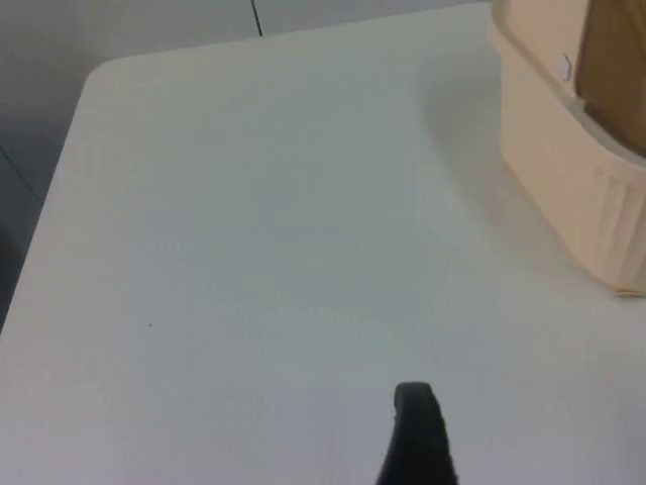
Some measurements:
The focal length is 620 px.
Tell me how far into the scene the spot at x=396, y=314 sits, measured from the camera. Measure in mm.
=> about 470 mm
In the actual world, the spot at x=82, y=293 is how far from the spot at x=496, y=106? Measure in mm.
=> about 421 mm
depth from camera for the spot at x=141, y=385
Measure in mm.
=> about 461 mm
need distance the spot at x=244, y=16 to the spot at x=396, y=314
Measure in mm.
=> about 448 mm
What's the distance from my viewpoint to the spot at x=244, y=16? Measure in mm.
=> about 737 mm
